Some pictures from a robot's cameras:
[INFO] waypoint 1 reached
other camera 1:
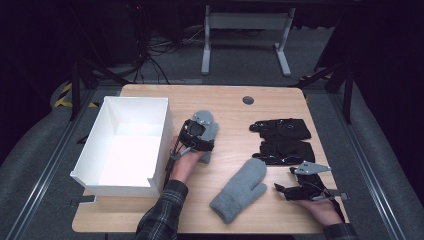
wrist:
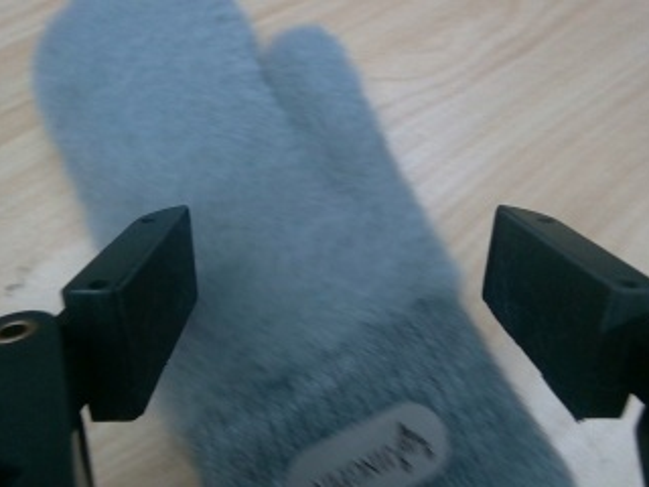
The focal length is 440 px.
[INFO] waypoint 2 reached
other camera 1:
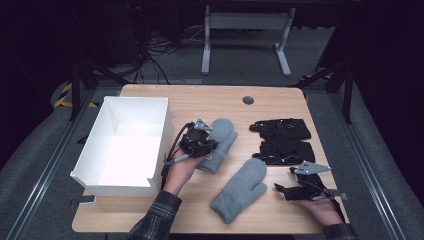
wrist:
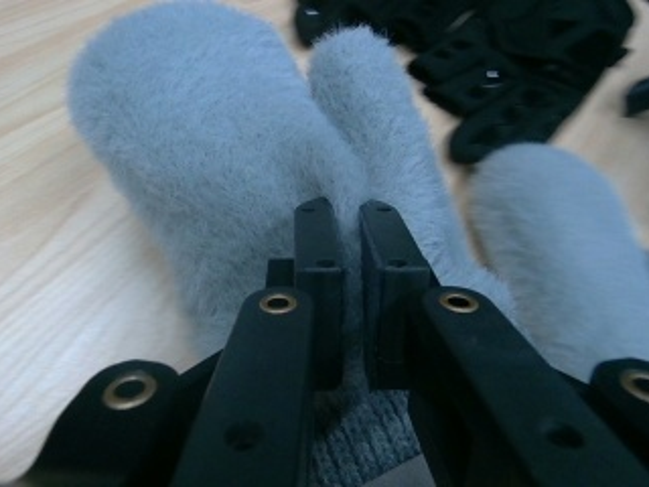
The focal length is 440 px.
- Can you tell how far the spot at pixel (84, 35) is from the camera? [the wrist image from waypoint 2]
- Approximately 25.4 cm
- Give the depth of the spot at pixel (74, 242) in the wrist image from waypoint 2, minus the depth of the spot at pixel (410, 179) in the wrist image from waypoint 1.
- 3.5 cm
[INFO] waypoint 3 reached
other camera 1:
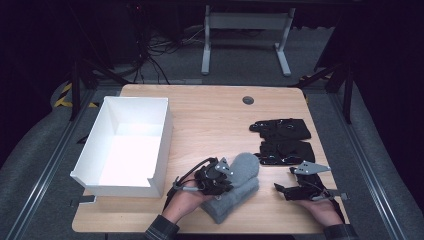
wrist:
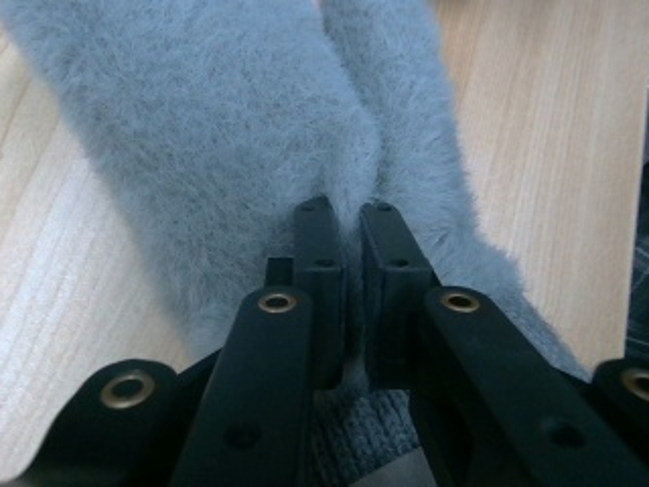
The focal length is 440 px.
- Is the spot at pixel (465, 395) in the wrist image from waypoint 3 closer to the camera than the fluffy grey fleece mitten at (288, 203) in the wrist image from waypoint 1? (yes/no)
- Yes
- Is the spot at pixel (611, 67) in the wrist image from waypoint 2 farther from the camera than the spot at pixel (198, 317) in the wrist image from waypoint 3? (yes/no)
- Yes
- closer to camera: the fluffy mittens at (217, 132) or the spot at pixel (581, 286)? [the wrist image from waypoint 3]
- The fluffy mittens at (217, 132)
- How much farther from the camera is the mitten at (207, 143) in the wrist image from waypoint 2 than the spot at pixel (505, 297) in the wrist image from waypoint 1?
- 2.7 cm
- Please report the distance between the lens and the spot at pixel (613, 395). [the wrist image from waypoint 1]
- Approximately 7.9 cm
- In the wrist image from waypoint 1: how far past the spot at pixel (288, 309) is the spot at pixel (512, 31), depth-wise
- Approximately 4.3 cm
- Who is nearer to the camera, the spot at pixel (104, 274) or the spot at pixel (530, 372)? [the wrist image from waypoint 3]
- The spot at pixel (530, 372)
